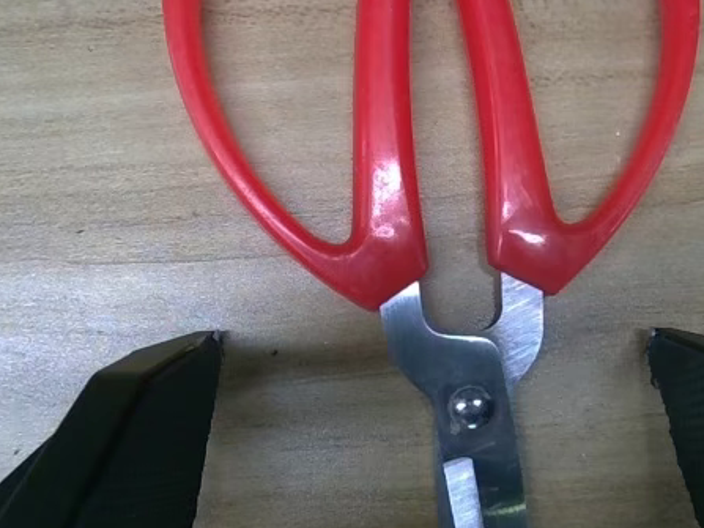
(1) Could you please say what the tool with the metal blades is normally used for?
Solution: Cutting things
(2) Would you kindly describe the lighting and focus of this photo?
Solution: The lighting is fairly even with some glossy highlights, and the picture is slightly soft but clear enough to make things out.
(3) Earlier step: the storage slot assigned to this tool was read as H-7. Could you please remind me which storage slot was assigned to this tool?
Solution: Slot H-7
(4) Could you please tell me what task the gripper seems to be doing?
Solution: Reaching to grasp the scissors
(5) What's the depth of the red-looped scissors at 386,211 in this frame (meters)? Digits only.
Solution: 0.097
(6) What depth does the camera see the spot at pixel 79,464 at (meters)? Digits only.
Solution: 0.064
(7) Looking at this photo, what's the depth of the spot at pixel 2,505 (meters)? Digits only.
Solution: 0.064
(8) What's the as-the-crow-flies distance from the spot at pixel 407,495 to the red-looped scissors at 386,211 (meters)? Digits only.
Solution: 0.047
